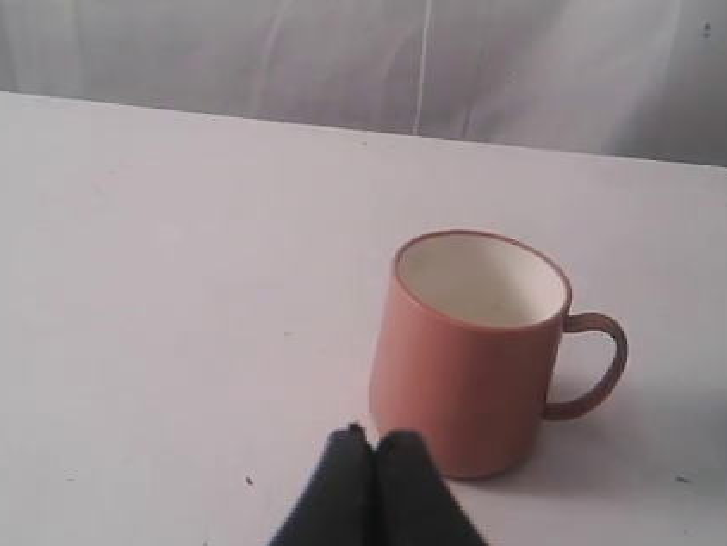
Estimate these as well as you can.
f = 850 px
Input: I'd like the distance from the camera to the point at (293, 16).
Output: 749 millimeters.
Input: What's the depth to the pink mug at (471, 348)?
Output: It's roughly 349 millimeters from the lens.
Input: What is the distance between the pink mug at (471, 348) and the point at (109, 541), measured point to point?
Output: My estimate is 165 millimeters.
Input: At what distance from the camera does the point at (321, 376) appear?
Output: About 444 millimeters.
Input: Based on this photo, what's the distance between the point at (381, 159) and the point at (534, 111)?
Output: I'd say 194 millimeters.
